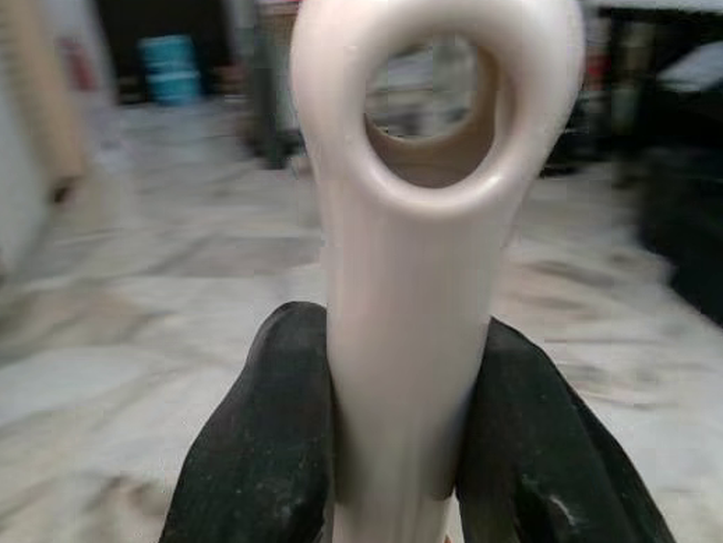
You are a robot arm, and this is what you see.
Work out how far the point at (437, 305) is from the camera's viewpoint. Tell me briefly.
0.065 metres, roughly.
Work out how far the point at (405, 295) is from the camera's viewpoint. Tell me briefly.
0.063 metres, roughly.
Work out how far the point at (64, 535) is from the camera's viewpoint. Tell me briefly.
0.963 metres, roughly.
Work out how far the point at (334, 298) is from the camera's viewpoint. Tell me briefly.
0.069 metres, roughly.
